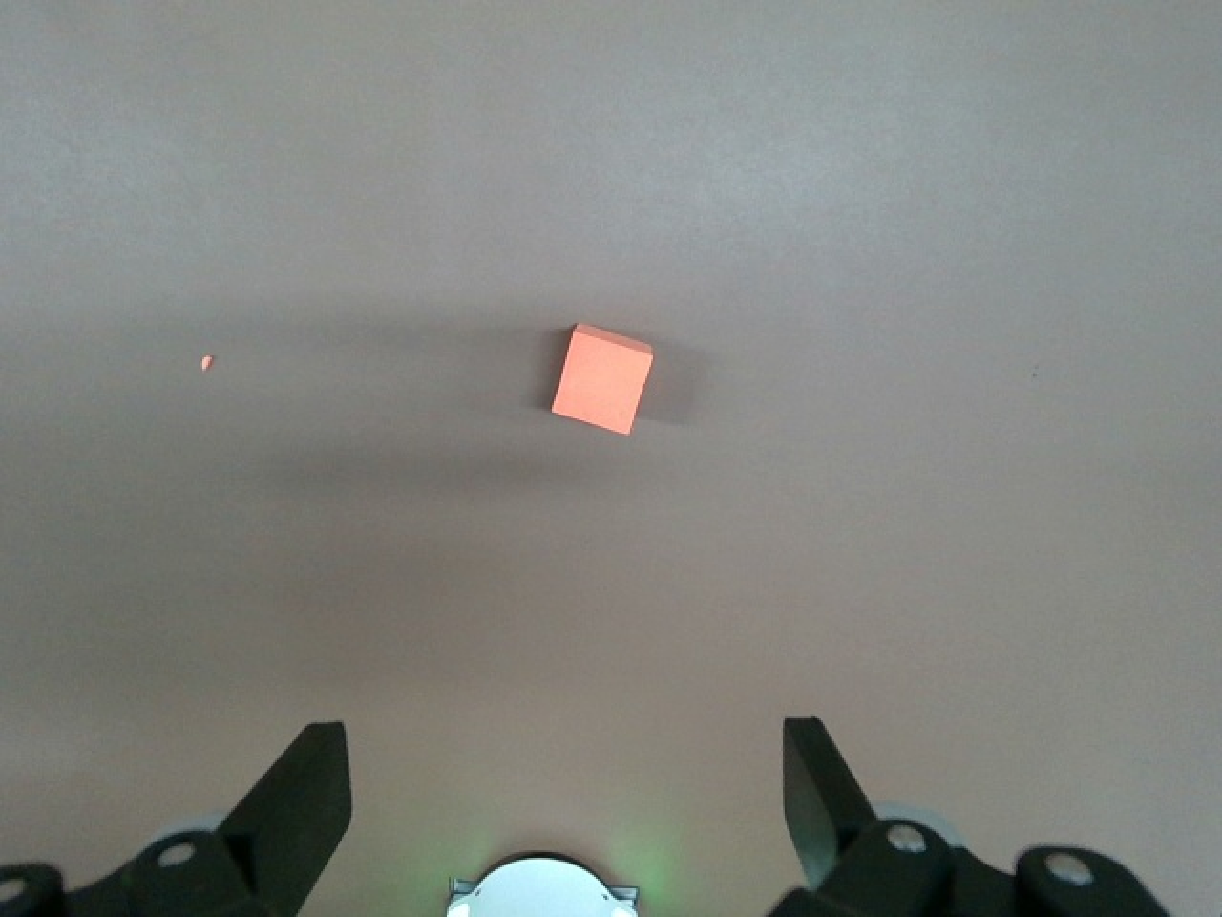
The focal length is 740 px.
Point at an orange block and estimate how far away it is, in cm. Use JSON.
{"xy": [604, 379], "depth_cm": 51.8}
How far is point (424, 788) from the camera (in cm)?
70.7
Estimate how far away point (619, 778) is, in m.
0.700
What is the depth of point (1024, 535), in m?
0.620
